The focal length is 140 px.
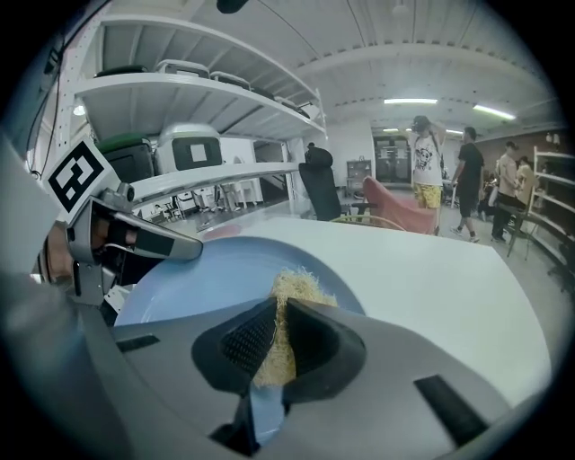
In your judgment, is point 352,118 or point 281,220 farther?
point 352,118

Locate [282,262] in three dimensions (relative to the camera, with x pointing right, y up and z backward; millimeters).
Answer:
(-3, -36, -163)

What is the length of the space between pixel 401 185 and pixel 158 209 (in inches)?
342.35

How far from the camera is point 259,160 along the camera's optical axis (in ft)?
13.318

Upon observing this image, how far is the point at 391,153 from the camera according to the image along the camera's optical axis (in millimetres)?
3428

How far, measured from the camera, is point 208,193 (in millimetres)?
4299

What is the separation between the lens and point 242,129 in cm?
99.0

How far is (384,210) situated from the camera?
1.079m

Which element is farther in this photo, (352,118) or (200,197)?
(200,197)

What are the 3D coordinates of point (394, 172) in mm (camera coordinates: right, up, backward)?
(3722, 2084, -3631)

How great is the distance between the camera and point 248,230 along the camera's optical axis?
0.524 meters

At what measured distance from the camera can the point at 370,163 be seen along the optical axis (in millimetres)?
3753

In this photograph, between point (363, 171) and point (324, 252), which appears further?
point (363, 171)

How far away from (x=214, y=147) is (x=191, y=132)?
5.07 inches

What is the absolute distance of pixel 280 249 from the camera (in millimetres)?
166

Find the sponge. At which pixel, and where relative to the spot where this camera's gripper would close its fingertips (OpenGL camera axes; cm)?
(283,333), offset (0.6, -3.3, 0.5)

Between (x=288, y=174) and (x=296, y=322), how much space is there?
6.423 ft

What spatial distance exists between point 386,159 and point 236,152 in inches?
185.55
